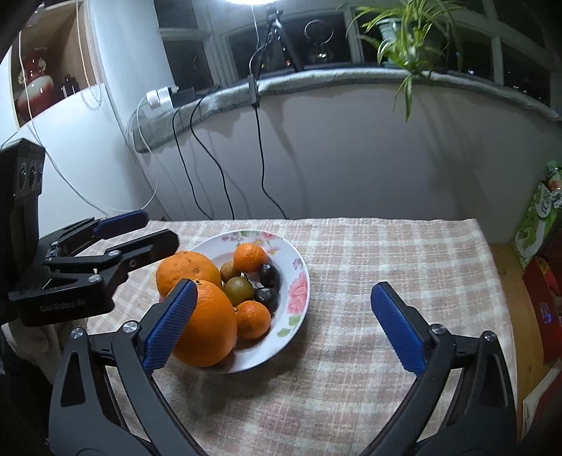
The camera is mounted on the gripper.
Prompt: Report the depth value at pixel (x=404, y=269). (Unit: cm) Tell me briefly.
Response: 21.6 centimetres or so.

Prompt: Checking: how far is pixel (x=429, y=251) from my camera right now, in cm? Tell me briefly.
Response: Its depth is about 22.3 centimetres.

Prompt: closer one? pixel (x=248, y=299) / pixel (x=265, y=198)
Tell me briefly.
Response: Pixel (x=248, y=299) is closest.

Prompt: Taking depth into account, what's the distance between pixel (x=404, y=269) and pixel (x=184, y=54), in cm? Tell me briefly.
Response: Straight line: 120.5 centimetres.

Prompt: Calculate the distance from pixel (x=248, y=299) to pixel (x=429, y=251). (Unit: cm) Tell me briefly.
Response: Just about 22.2 centimetres.

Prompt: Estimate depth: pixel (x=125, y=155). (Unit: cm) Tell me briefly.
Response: It's roughly 51.7 centimetres from the lens.

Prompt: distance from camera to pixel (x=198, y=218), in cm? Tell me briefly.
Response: Around 66.1 centimetres.

